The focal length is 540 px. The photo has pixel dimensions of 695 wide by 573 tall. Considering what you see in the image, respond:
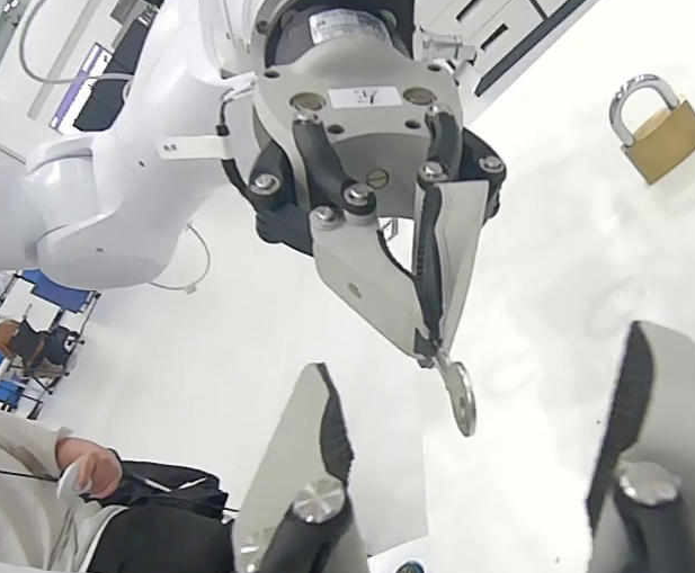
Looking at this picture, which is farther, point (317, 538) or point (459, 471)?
point (459, 471)

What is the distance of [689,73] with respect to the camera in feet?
1.11

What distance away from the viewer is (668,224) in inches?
11.34

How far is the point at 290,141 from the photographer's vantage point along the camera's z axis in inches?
7.17

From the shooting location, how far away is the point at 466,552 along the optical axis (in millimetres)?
289

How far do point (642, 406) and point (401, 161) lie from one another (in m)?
0.13

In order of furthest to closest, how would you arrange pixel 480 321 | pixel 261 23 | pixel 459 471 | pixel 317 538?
pixel 480 321
pixel 459 471
pixel 261 23
pixel 317 538

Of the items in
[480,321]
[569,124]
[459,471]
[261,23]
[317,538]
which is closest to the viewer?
[317,538]

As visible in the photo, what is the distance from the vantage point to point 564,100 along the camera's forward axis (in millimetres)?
448

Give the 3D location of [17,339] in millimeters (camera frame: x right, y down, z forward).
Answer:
(-2527, 401, 4529)

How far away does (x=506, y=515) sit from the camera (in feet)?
0.92

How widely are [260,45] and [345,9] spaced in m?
0.04

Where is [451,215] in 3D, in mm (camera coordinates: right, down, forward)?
(32, -22, 163)

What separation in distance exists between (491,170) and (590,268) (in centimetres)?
17.3

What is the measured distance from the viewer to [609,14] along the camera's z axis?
1.509ft

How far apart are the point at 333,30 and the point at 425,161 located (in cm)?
6.3

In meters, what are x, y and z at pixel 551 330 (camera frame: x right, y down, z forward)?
(0.128, 0.024, 0.323)

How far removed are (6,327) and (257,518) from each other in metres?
5.10

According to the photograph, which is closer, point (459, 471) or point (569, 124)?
point (459, 471)

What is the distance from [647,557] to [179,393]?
320.0cm

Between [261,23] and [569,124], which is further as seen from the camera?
[569,124]

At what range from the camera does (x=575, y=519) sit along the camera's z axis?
0.799ft

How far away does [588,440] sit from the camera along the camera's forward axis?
260 mm
